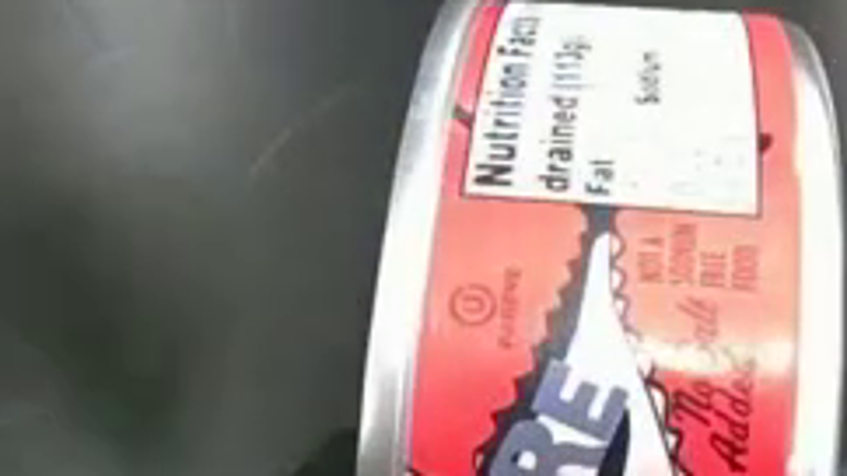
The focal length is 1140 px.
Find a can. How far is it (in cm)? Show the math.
Position in the image: (603, 334)
Edge pixels: (365, 408), (836, 451)
Apparent size = √((836 - 365)² + (451 - 408)²) = 473 px
Physical size ≈ 3.6 cm
Distance from the camera = focal length × physical size / apparent size = 1140 × 3.6 / 473 = 8.7 cm
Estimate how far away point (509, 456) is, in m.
0.085
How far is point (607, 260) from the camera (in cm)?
8.7
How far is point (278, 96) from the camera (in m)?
0.219
